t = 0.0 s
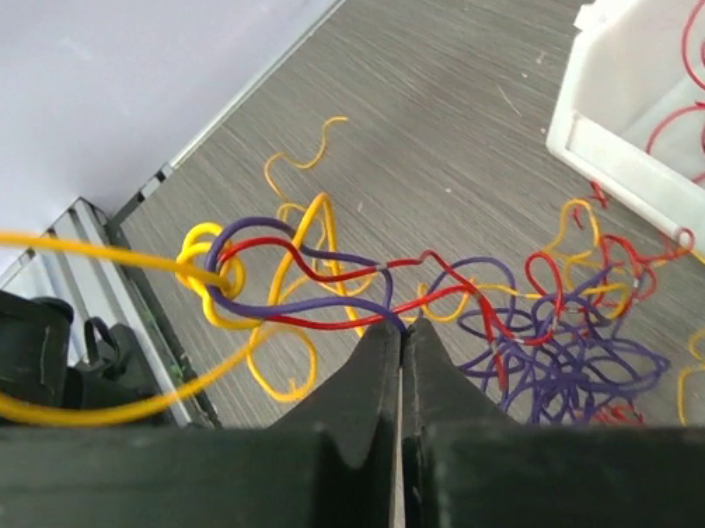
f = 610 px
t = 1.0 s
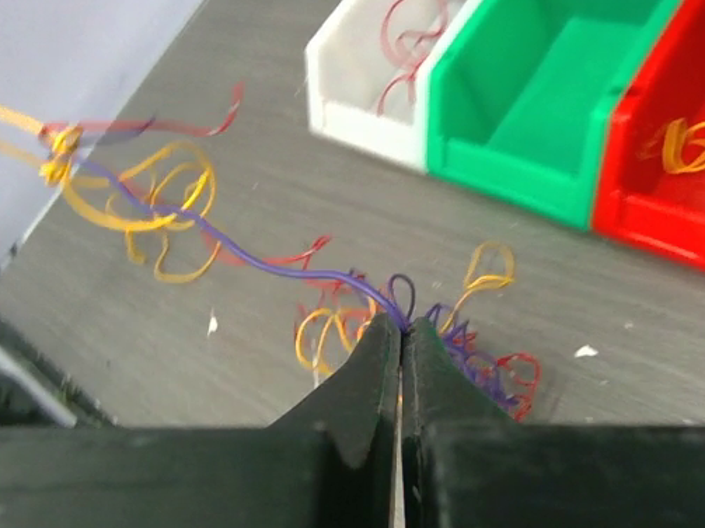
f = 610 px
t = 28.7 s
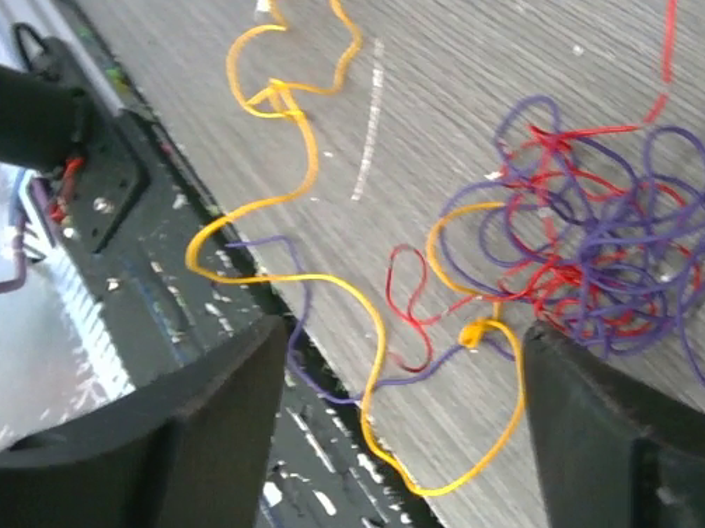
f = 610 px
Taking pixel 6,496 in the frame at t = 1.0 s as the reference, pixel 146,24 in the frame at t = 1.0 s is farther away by 759 mm.
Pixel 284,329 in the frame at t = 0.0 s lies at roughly 424 mm from the camera.
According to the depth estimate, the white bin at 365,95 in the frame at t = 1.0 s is 489 mm from the camera.
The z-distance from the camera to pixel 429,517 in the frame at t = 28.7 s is 245 mm.
